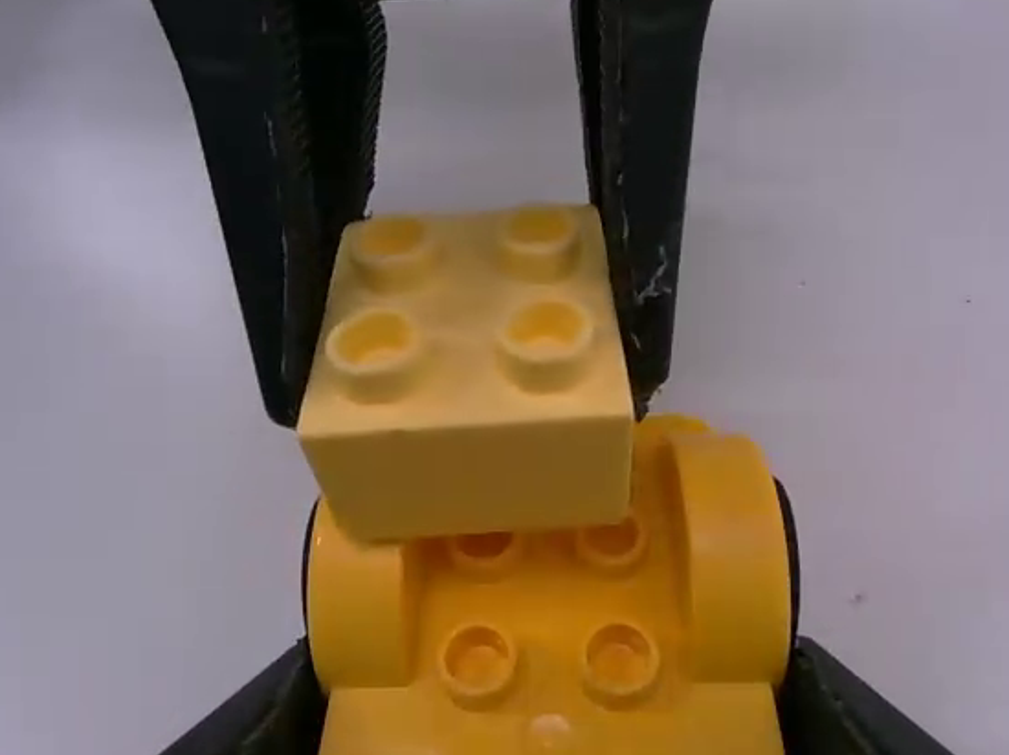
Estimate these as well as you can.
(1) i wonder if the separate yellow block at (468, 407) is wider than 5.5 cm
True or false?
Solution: False.
